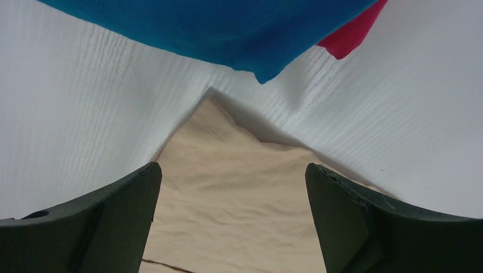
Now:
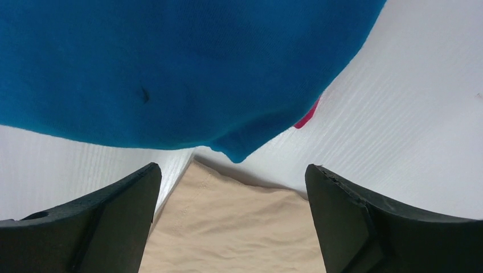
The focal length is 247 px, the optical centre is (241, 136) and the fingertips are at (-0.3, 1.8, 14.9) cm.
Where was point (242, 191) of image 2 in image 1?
[254, 145]
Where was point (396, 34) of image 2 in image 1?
out of view
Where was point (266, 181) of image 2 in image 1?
[283, 134]
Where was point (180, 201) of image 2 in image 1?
[182, 145]
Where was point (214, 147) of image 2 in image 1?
[237, 61]
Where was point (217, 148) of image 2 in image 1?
[240, 64]
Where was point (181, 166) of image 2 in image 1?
[195, 101]
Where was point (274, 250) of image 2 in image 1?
[275, 221]
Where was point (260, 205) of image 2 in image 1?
[270, 163]
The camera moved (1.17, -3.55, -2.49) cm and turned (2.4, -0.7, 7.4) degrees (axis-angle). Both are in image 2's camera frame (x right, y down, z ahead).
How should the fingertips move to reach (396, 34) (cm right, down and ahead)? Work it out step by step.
Match in image 1: out of view, so can't triangulate
Depth: about 13.4 cm
Right of the camera: about 8.5 cm
Down from the camera: about -5.7 cm
Offset = (right, down, depth) - fingertips = (8.5, -5.7, 13.4) - (-0.3, 1.8, 14.9) = (8.8, -7.5, -1.5) cm
Between the fingers? no
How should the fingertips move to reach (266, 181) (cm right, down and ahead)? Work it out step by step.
Match in image 1: (283, 134)
Lens distortion: small
Without the rotation = (283, 134) rotated by (-2.4, 0.7, -7.4) degrees = (286, 139)
Parallax in y = 139 - 181 = -42 px
Pixels from centre = 139 - 136 = 3 px
Depth = (focal length * move down - pixels from centre * move ahead) / parallax = (247 * (-3.55) - 3 * (-2.49)) / (-42) = (-876.85 - (-7.47)) / (-42) = -869.38 / (-42) = 20.7 cm
Right of the camera = (x - centre x) * depth / focal length = (266 - 241) * 20.7 / 247 = 2.1 cm
Down from the camera = (y - centre y) * depth / focal length = (181 - 136) * 20.7 / 247 = 3.8 cm
Offset = (right, down, depth) - fingertips = (2.1, 3.8, 20.7) - (-0.3, 1.8, 14.9) = (2.4, 2.0, 5.8) cm
Between the fingers? no
